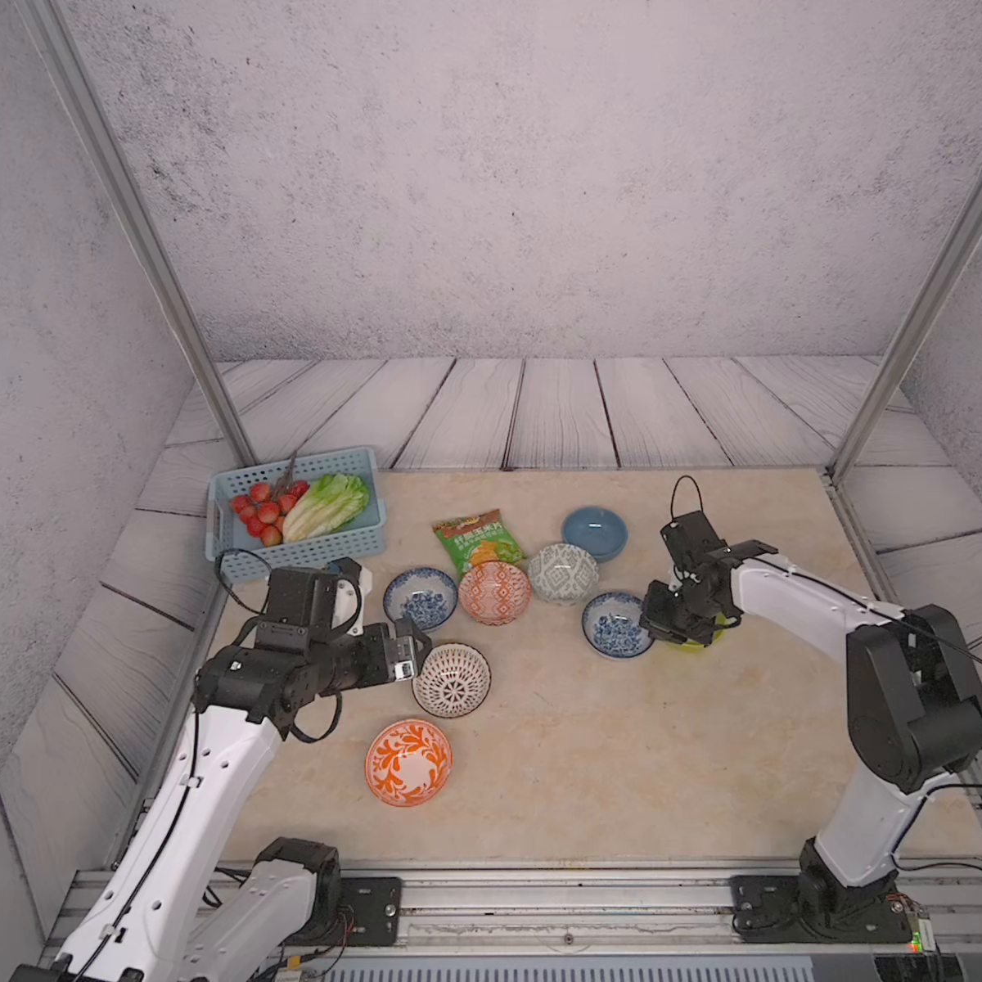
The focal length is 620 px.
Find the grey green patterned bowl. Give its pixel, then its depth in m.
(563, 573), 1.063 m
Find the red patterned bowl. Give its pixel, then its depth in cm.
(492, 592), 103.7 cm
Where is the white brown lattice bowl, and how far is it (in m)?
(452, 682), 0.930 m
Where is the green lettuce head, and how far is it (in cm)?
(333, 501), 110.6 cm
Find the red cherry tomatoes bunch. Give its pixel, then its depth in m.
(263, 511), 1.123 m
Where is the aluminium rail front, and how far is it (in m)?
(506, 921), 0.743 m
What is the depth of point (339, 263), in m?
0.955
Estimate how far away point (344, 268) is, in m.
0.960
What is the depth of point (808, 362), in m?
1.088
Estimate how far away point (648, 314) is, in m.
1.020
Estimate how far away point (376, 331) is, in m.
1.042
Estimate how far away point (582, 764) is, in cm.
86.7
